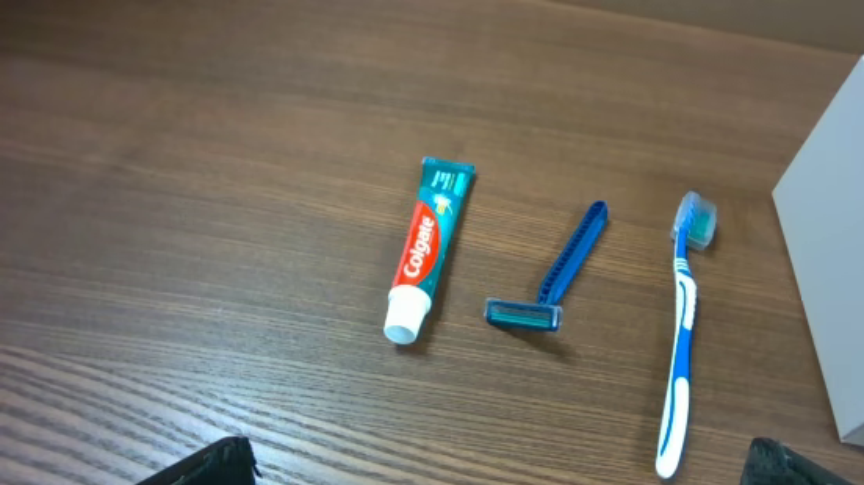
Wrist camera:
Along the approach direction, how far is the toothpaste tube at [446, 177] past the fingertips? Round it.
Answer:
The fingertips would draw even with the toothpaste tube at [446, 177] after a forward move of 10 inches.
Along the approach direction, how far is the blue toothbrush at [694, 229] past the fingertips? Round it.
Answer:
The fingertips would draw even with the blue toothbrush at [694, 229] after a forward move of 9 inches.
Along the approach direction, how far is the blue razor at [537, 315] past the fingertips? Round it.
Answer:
The fingertips would draw even with the blue razor at [537, 315] after a forward move of 6 inches.
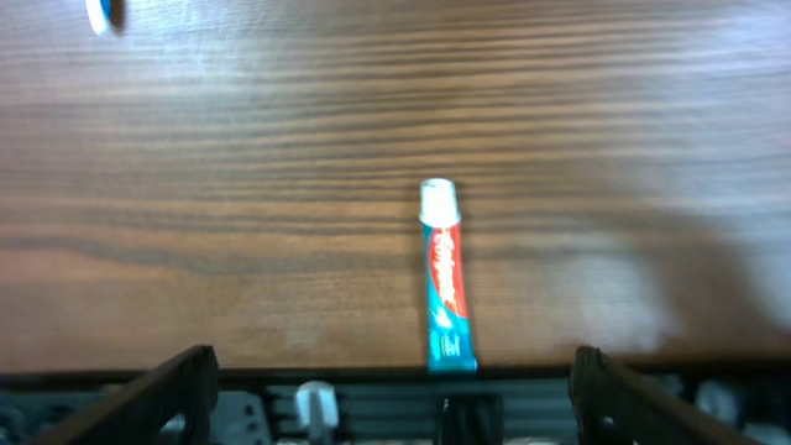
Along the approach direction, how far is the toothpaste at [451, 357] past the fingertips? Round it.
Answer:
The fingertips would draw even with the toothpaste at [451, 357] after a forward move of 5 inches.
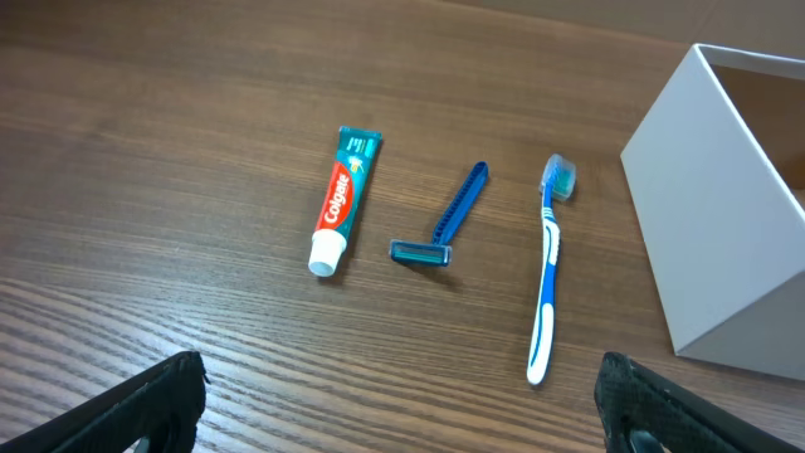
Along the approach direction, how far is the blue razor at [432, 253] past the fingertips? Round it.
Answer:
The fingertips would draw even with the blue razor at [432, 253] after a forward move of 6 inches.
